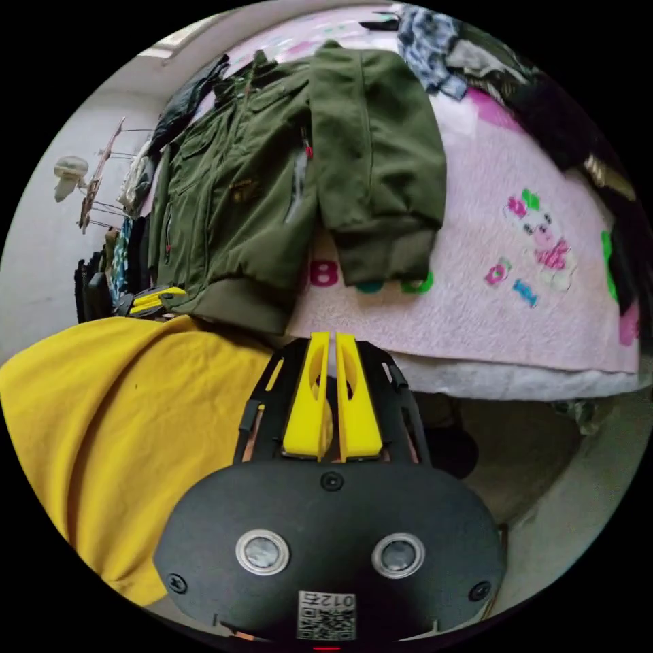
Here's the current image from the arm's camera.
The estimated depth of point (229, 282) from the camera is 8.9in.
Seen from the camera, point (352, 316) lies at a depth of 8.7in.
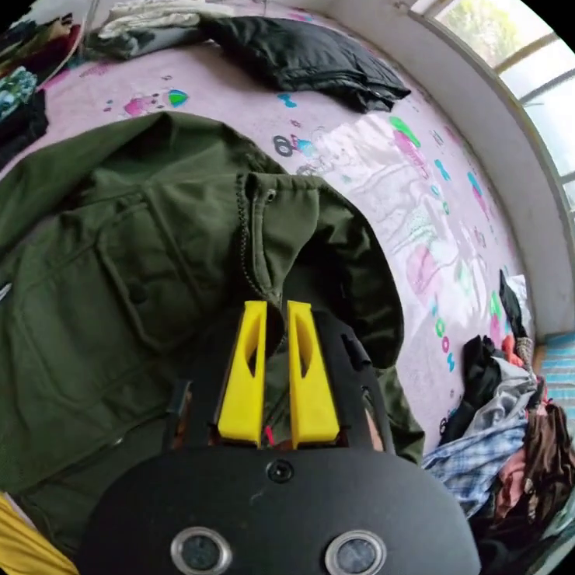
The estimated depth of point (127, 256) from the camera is 6.5in.
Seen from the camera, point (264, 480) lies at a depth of 1.5in.
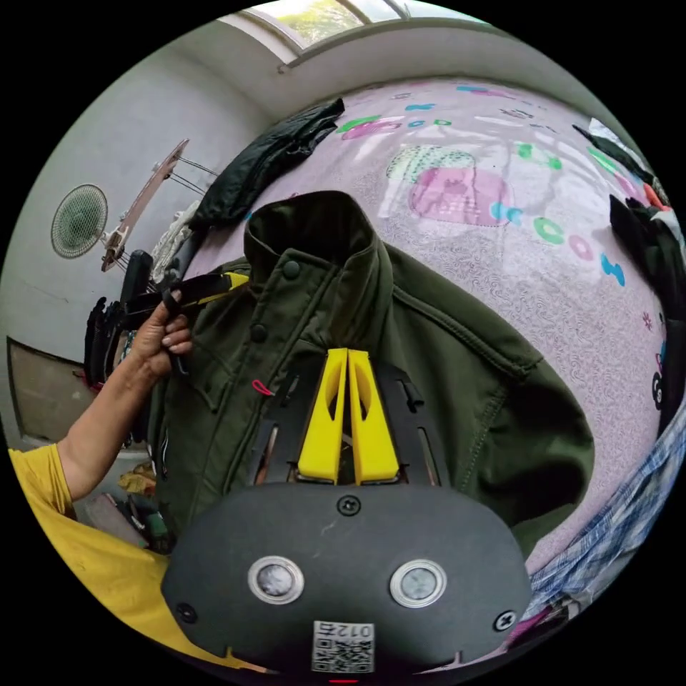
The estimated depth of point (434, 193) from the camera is 7.0in.
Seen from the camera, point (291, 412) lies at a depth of 3.0in.
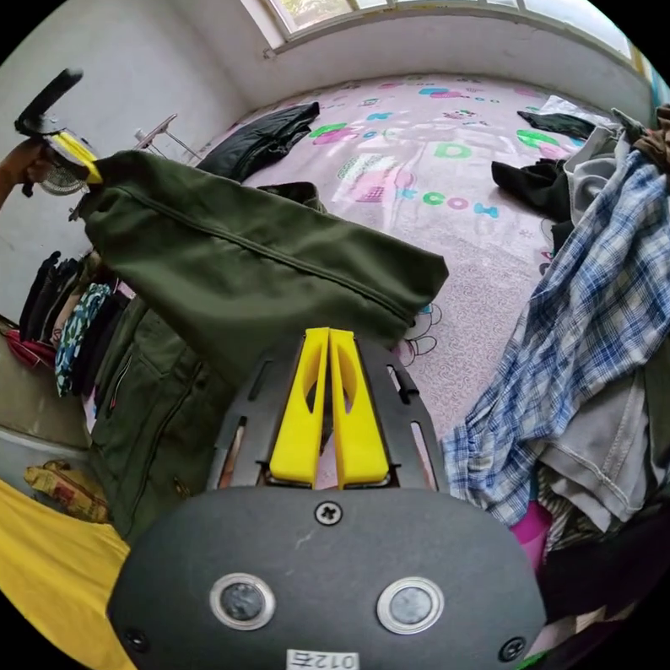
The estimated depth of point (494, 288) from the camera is 9.7in.
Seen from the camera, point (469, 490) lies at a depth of 6.6in.
